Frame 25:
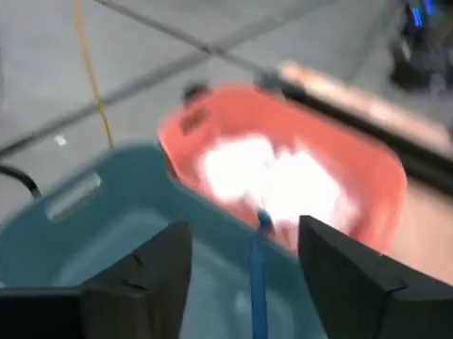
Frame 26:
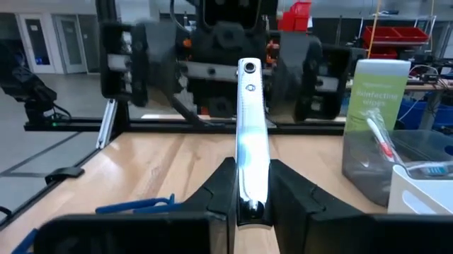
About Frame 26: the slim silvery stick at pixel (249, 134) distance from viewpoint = 109 mm
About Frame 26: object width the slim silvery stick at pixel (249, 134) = 15 mm
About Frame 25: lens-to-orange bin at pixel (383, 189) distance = 273 mm
